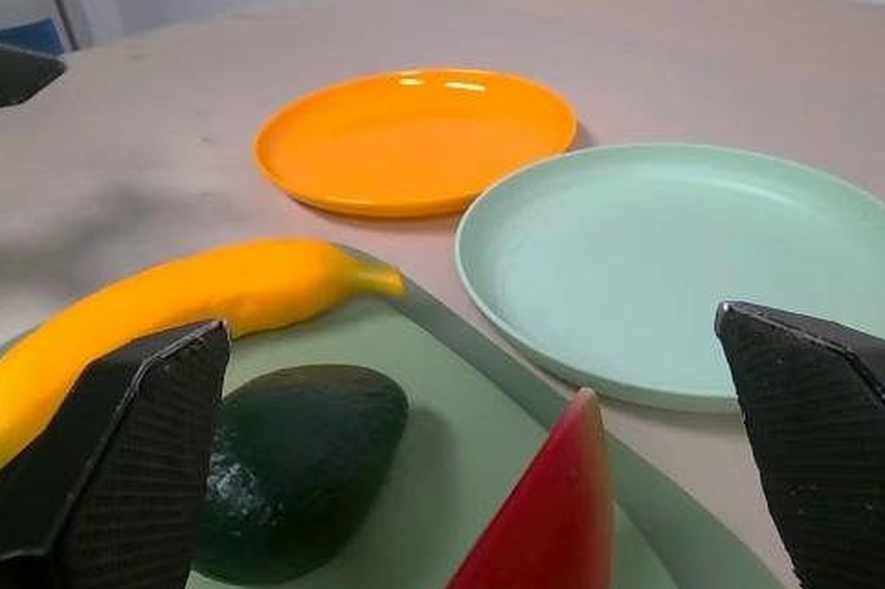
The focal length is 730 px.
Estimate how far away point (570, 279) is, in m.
0.328
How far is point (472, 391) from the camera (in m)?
0.276
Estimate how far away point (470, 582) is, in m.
0.119
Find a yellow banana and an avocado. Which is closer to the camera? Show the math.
Yellow banana: pixel (259, 283), depth ~ 29.8 cm
Avocado: pixel (309, 437), depth ~ 20.7 cm
Compare the depths: 20.7 < 29.8
Closer: avocado
